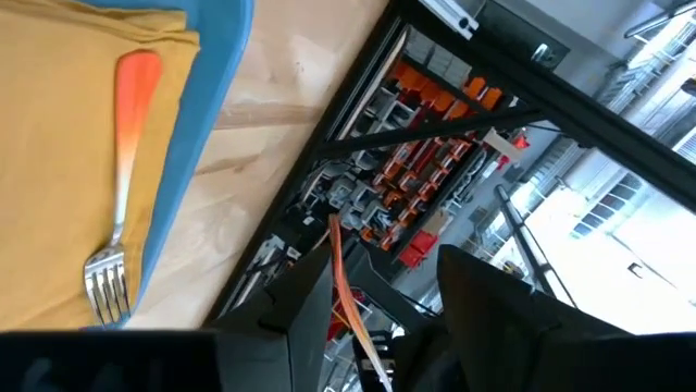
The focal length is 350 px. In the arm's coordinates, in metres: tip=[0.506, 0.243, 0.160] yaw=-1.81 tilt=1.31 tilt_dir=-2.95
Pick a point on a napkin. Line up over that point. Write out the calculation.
Napkin: at (66, 39)
Going straight down, the gripper lands at: (22, 18)
Error right in the image ≈ 0.003 m
Error up in the image ≈ -0.017 m
Image right, in the arm's axes = (cos(yaw), sin(yaw)) = (cos(-1.81), sin(-1.81)) = (-0.237, -0.972)
Image up, in the arm's axes = (-sin(yaw), cos(yaw)) = (0.972, -0.237)
Move = error right × image right + error up × image up = 0.003 × (-0.237, -0.972) + (-0.017) × (0.972, -0.237) = (-0.017, 0.001) m
Goal = tip + move = (0.506, 0.243) + (-0.017, 0.001) = (0.489, 0.244) m
Length of the move = √((-0.017)² + 0.001²) = 0.017 m
Lined up before the move (within 0.02 m)? 0.017 < 0.02, so yes
